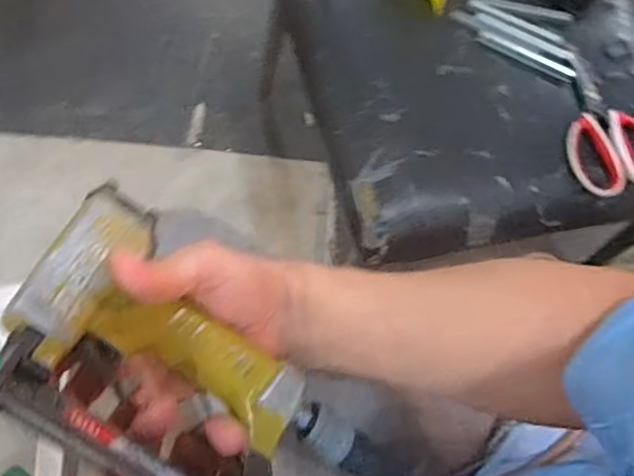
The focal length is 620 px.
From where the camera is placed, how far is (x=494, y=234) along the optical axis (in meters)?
0.684

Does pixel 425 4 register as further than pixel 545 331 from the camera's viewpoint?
Yes

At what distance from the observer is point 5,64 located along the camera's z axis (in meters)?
1.217

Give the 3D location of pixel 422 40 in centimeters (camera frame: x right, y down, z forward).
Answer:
(12.5, -23.8, 73.3)

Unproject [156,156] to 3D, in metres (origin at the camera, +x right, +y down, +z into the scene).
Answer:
(-0.303, -0.155, 1.141)

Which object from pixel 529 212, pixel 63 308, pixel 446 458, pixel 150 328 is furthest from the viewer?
pixel 529 212

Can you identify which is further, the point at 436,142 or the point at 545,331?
the point at 436,142

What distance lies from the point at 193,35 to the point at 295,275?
960mm

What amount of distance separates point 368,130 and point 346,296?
12.95 inches

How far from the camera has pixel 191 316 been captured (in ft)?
1.215

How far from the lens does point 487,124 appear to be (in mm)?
699

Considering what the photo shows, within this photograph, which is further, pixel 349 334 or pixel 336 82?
pixel 336 82

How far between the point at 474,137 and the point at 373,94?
12.1 cm

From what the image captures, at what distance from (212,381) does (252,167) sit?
2.725ft

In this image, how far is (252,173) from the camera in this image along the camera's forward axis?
45.57 inches

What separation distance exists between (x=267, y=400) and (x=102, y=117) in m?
0.952

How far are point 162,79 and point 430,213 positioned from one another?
73.7 cm

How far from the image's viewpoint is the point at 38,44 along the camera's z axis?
1226 mm

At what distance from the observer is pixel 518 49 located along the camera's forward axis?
727 mm

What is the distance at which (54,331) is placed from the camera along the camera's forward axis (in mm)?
313

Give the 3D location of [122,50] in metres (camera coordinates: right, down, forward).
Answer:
(-0.394, -0.377, 1.193)

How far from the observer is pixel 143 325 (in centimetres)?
35.0

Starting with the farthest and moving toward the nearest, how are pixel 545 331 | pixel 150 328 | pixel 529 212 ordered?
pixel 529 212 → pixel 545 331 → pixel 150 328
